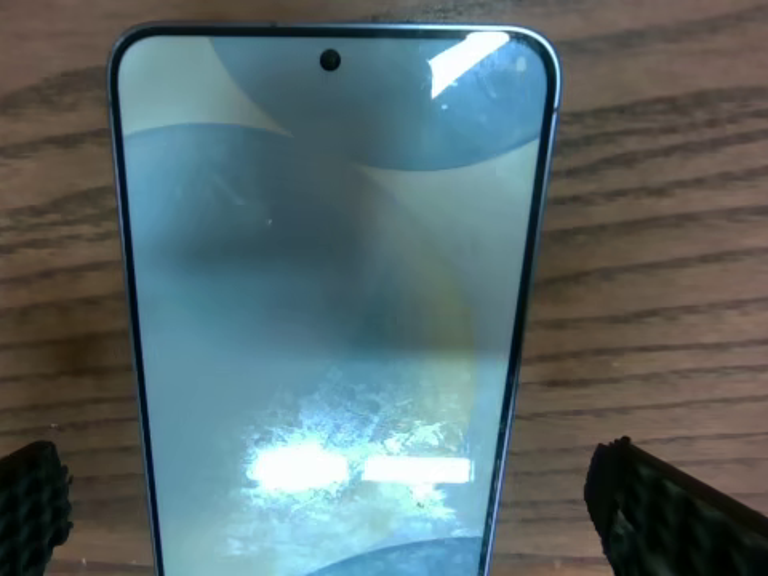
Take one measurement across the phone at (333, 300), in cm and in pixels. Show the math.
Actual size ~ 7.5 cm
Opposite edges: (130, 300), (525, 300)
Size in the image = 525 - 130 = 395 px
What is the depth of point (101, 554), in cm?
12.8
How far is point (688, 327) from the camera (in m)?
0.106
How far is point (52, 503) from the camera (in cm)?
9.4
